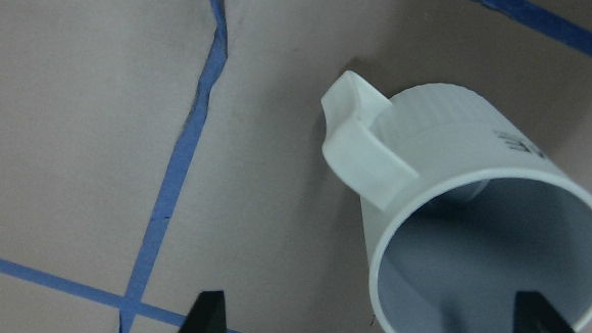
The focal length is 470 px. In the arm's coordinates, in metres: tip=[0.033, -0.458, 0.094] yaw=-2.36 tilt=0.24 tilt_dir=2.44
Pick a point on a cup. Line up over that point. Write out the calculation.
Cup: at (475, 220)
Going straight down, the gripper lands at: (366, 302)
Gap right in the image ≈ 0.064 m
Gap up in the image ≈ -0.018 m, after correcting for the viewing angle (in raw pixels, the point is above the landing spot)
Image right, in the arm's axes = (cos(yaw), sin(yaw)) = (cos(-2.36), sin(-2.36)) = (-0.710, -0.704)
Image up, in the arm's axes = (-sin(yaw), cos(yaw)) = (0.704, -0.710)
Move = gap right × image right + gap up × image up = 0.064 × (-0.710, -0.704) + (-0.018) × (0.704, -0.710) = (-0.058, -0.032) m
New position = tip + move = (0.033, -0.458) + (-0.058, -0.032) = (-0.025, -0.490) m
Distance to move = √((-0.058)² + (-0.032)²) = 0.066 m
Lined up already (within 0.02 m)? 0.066 ≥ 0.02, so no
